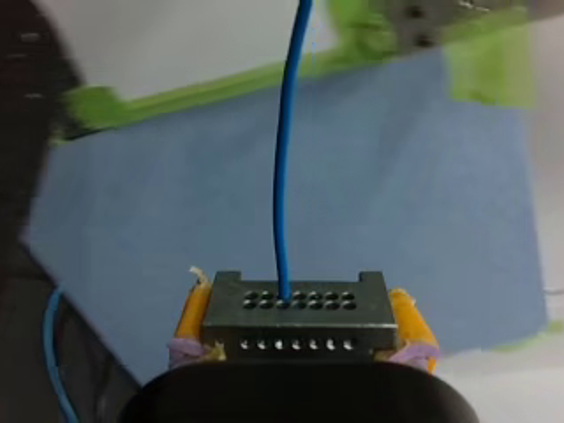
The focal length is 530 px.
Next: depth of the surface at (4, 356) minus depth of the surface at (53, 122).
Around 220 millimetres deeper.

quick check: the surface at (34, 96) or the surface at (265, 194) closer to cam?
The surface at (34, 96) is closer.

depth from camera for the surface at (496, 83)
Close to 472 millimetres.

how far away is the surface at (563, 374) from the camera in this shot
Looks like 893 millimetres.

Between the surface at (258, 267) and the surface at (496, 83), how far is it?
Around 388 millimetres, point to point.

